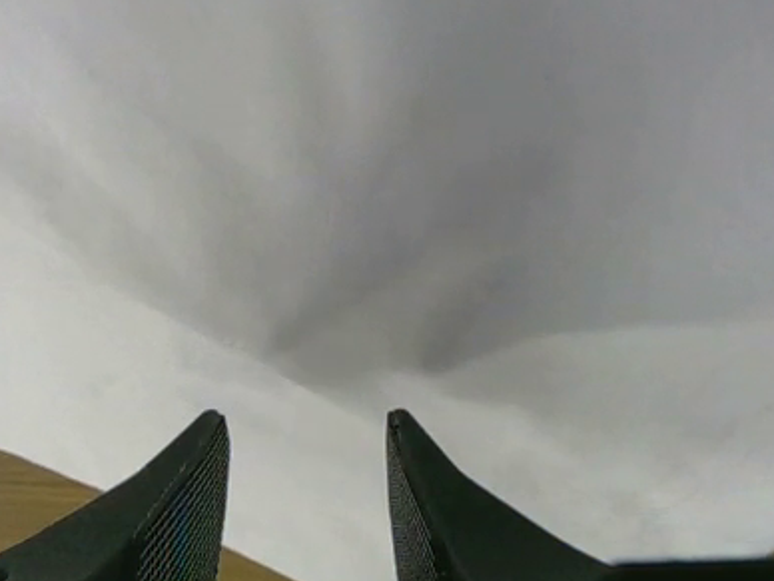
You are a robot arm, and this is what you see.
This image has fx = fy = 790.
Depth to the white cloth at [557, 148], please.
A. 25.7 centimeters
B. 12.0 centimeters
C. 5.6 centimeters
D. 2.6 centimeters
B
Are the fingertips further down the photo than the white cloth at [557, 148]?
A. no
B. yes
B
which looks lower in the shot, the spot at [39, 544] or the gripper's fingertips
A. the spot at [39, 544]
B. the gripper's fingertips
A
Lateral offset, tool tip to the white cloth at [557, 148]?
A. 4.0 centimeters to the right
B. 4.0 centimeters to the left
A
